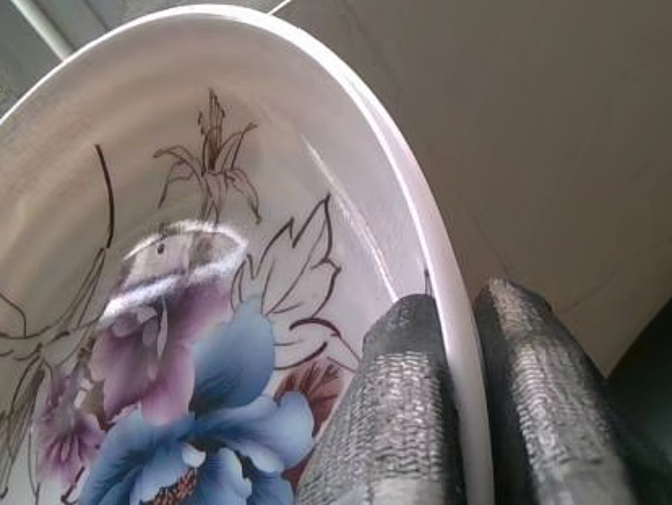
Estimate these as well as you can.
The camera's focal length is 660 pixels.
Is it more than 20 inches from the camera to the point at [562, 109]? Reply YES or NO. NO
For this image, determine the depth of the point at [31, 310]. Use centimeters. 20.2 centimeters
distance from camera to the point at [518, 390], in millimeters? 66 millimeters
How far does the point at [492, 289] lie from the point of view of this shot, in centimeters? 8.4 centimeters
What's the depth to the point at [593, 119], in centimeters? 37.6 centimeters
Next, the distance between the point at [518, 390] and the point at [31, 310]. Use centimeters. 17.4 centimeters
